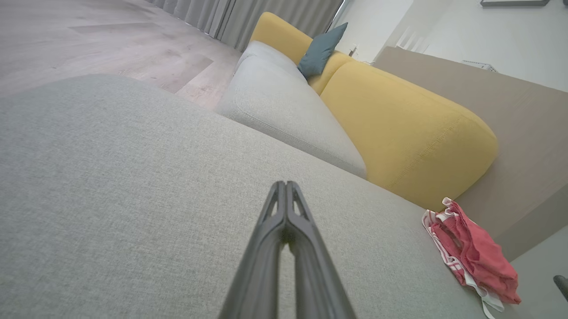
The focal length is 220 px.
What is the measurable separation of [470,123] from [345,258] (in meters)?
0.678

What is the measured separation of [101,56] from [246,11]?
2.636 metres

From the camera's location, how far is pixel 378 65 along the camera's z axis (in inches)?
67.23

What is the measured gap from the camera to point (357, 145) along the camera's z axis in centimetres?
98.2

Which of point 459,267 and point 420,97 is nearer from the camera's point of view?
point 459,267

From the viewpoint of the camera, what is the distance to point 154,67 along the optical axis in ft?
4.424

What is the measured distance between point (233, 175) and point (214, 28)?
3.648m

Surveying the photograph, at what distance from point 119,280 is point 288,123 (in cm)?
59.1

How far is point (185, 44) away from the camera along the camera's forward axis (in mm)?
2112

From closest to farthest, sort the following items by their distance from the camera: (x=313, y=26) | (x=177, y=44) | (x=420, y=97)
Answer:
(x=420, y=97) < (x=177, y=44) < (x=313, y=26)

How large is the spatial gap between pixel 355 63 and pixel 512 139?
3.220 ft

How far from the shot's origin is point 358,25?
2.321m

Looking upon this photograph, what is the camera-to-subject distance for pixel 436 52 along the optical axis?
155.9 cm

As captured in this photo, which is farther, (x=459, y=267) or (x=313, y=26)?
(x=313, y=26)

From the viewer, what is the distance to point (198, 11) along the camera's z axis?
3021 millimetres

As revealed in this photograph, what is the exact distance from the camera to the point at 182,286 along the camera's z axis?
16.8 centimetres

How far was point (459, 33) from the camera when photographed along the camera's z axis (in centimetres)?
142.6

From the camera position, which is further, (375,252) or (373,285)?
(375,252)

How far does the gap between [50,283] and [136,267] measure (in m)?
0.050

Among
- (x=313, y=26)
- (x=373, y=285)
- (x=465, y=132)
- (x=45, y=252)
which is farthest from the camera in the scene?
(x=313, y=26)

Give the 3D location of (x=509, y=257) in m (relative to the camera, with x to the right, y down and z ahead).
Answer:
(0.846, 0.333, 0.768)

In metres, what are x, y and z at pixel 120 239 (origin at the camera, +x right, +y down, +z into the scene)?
(-0.132, 0.056, 0.170)

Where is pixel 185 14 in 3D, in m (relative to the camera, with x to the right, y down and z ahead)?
(-1.409, -2.216, 3.023)
